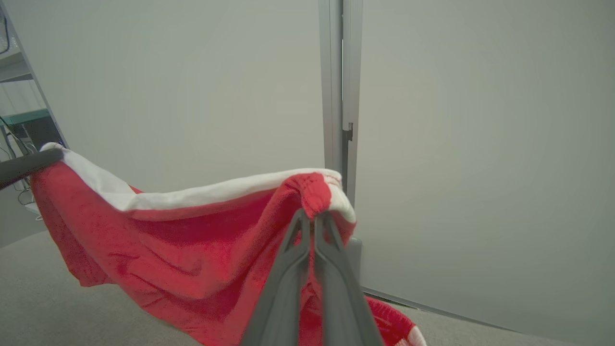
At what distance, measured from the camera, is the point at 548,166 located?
346 millimetres

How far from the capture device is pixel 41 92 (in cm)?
79.9

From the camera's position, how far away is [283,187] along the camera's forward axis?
0.11 meters

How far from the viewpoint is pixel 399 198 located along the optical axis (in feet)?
1.54

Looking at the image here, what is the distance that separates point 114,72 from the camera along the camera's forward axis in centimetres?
62.9

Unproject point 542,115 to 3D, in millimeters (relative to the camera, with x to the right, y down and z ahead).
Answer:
(337, -109, 324)

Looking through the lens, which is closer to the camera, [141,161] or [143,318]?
[143,318]

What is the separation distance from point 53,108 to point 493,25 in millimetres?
1242

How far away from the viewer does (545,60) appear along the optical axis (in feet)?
0.98

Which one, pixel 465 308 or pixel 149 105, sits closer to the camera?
pixel 465 308

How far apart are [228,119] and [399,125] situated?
380 mm

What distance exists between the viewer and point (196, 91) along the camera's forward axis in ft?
1.83

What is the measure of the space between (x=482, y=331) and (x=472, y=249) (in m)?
0.19

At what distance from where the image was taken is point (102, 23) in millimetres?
575

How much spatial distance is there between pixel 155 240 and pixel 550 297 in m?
0.65

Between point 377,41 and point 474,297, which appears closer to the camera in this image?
point 377,41

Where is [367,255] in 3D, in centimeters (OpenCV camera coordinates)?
(14.3, 15.1, 55.9)
